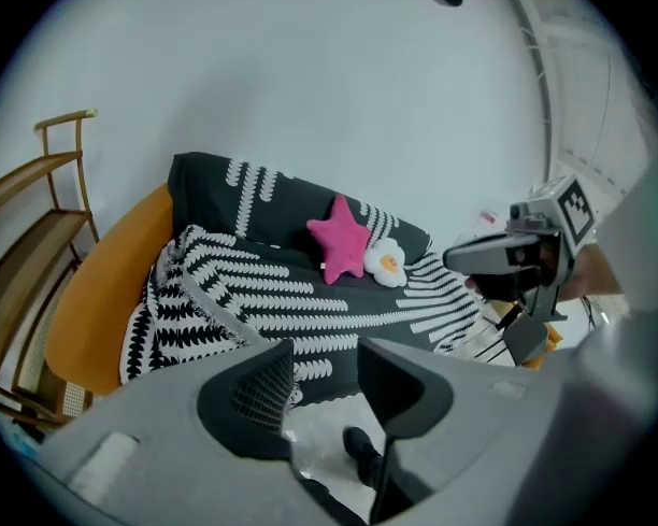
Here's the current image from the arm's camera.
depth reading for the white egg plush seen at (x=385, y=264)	86.0 cm
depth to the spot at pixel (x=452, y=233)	128.4 cm
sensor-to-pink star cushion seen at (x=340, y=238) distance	62.7 cm
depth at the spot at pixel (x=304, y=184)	62.5 cm
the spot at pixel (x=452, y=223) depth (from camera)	118.3 cm
